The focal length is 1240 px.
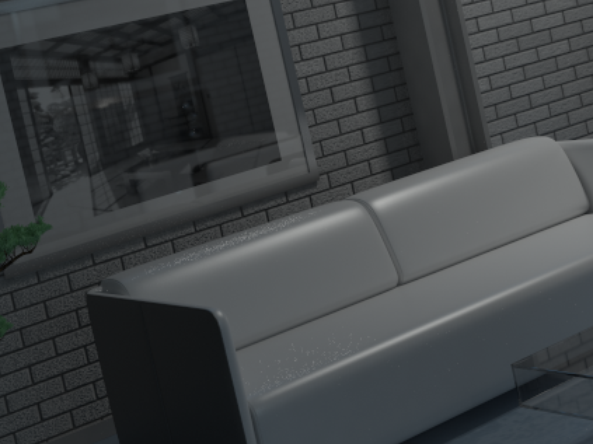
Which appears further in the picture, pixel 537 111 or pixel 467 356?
pixel 537 111

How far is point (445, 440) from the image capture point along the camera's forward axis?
406cm

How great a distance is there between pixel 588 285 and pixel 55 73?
83.0 inches

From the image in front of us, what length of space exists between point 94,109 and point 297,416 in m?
1.69

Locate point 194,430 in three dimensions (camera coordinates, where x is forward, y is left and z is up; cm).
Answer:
(382, 31, -63)

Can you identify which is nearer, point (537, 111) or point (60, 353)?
point (60, 353)

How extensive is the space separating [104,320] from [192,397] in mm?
537

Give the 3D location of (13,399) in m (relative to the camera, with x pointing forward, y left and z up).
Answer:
(4.65, 1.05, -0.66)

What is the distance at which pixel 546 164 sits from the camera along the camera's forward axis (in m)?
5.15

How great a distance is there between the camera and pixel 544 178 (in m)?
5.12

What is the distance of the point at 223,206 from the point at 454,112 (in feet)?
3.91

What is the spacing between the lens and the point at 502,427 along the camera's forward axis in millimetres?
4053

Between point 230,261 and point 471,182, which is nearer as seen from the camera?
point 230,261

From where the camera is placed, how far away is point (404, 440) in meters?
3.95

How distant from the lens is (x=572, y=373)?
348 centimetres

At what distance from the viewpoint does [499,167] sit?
5.04 metres

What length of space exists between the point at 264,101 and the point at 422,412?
1.78 meters

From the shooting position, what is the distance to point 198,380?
146 inches

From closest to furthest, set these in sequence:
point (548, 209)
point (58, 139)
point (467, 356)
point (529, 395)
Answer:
point (529, 395) → point (467, 356) → point (58, 139) → point (548, 209)

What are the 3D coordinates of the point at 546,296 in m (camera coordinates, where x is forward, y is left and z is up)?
(4.27, -0.84, -0.25)

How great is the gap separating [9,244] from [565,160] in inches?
108

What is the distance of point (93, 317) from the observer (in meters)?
4.22

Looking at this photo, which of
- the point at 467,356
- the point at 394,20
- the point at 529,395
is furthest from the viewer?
the point at 394,20
